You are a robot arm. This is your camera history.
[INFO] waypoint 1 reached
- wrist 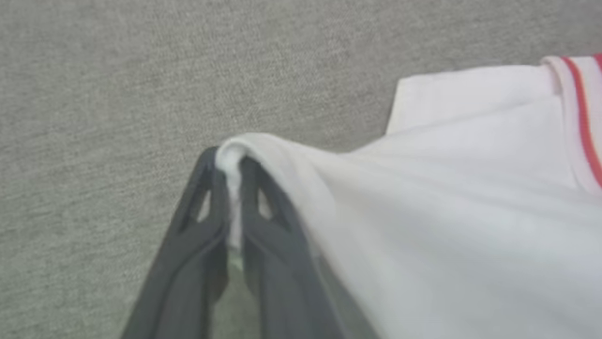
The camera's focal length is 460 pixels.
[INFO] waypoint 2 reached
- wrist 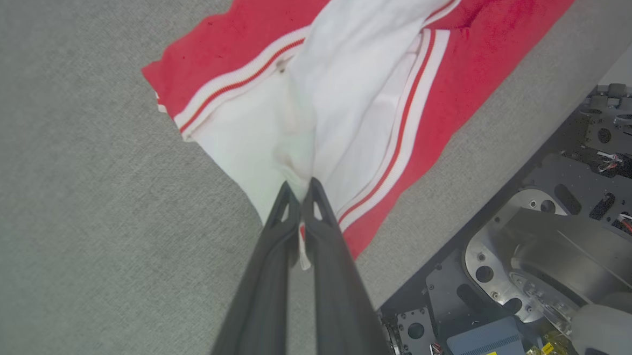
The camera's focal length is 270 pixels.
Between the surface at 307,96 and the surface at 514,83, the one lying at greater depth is the surface at 514,83.
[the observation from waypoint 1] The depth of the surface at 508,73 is 0.164 m.
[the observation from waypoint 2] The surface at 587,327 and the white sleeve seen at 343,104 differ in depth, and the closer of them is the white sleeve seen at 343,104.
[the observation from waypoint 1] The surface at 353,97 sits 0.165 m from the camera.
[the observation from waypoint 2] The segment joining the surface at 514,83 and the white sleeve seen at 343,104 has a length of 0.144 m.
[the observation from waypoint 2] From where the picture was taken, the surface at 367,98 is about 0.164 m away.
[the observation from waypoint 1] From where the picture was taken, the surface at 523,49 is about 0.176 m away.
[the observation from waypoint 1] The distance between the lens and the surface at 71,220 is 0.142 m.
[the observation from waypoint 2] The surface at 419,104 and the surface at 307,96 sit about 0.076 m from each other.
